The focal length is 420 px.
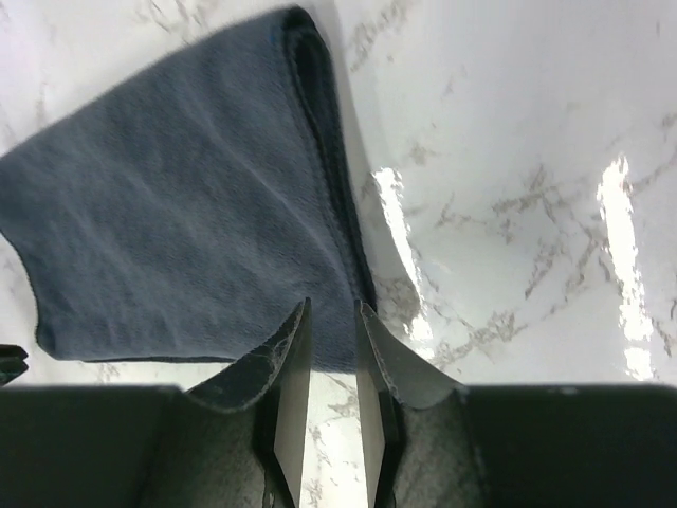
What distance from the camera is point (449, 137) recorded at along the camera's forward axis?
0.556 feet

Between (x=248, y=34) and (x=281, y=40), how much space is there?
0.017m

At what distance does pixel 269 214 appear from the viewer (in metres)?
0.196

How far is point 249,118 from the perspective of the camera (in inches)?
7.24

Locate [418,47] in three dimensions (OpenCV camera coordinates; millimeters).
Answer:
(33, -84, 165)

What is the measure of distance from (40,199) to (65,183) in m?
0.036

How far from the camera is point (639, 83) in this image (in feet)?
0.447

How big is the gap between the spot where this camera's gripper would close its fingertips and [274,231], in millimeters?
64

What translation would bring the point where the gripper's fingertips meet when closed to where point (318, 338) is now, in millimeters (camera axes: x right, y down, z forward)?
(-7, 20, 54)

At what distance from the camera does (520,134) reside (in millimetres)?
157

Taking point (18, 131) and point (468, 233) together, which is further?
point (18, 131)

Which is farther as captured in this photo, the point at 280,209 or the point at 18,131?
the point at 18,131

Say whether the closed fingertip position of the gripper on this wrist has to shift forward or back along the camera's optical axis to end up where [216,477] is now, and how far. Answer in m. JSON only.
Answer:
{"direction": "back", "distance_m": 0.098}

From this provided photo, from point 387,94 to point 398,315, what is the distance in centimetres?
10.2

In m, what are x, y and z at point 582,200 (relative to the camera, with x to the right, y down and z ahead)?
(0.092, -0.020, 0.153)

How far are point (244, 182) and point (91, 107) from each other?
0.117 metres

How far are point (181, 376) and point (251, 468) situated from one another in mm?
266

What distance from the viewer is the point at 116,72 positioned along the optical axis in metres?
0.249

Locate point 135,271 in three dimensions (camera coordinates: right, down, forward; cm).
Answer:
(-13.0, 1.1, 26.6)

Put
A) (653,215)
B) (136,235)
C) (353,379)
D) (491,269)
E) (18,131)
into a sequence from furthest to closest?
(18,131), (136,235), (353,379), (491,269), (653,215)

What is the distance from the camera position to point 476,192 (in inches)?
6.70

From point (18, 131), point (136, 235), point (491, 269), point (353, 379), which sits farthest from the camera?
point (18, 131)

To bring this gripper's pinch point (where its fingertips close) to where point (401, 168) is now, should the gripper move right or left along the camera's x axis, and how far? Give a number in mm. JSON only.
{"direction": "right", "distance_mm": 31}

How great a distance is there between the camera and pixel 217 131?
0.638ft

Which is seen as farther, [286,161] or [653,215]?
[286,161]

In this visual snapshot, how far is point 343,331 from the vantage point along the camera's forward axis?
19.6 cm

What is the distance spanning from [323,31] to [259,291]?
0.127m
